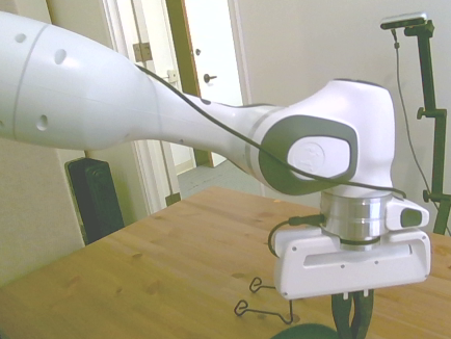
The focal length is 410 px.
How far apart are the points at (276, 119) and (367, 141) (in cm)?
10.5
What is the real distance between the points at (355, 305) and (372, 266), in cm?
5.4
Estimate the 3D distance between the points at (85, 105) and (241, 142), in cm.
18.3
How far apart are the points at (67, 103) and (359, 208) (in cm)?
30.9
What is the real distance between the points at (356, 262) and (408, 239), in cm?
7.0
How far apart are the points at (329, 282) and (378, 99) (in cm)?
22.1
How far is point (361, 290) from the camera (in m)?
0.50
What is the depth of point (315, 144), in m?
0.41
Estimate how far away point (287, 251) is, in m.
0.46
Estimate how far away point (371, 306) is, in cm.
50.4
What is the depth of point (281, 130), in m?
0.41
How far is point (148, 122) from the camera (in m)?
0.44
